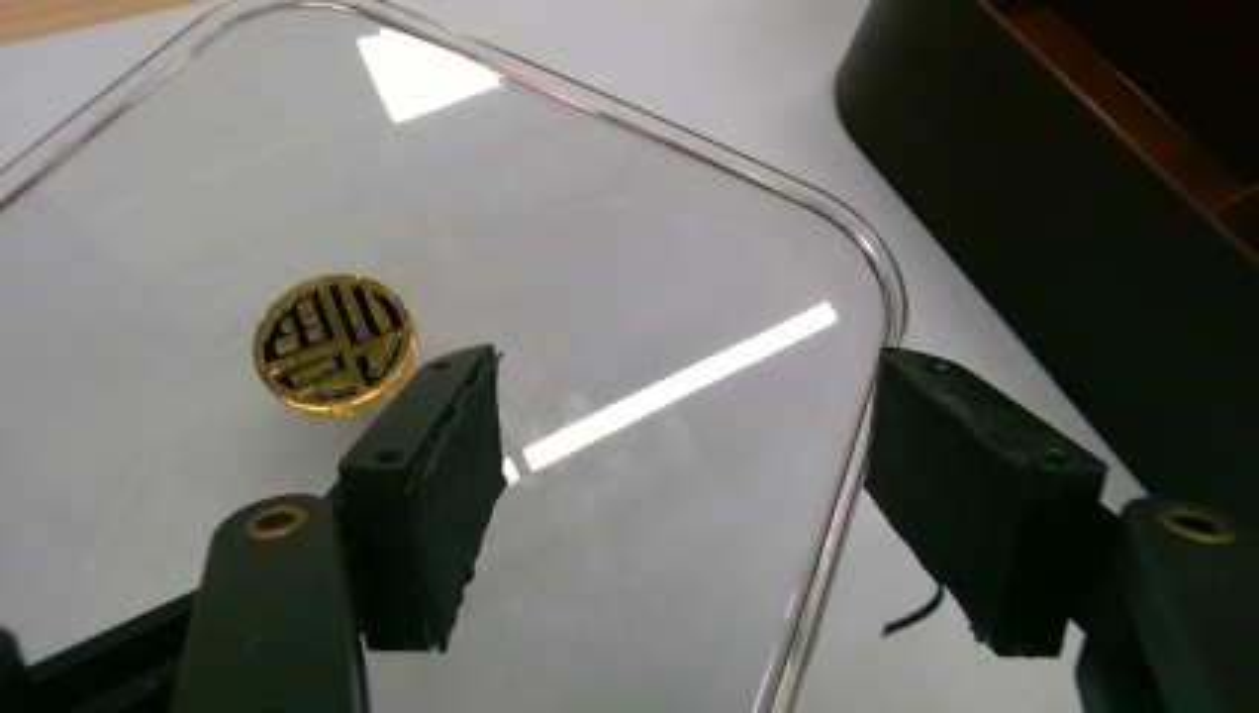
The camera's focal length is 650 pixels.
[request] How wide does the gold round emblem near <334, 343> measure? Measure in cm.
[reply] around 3.2 centimeters
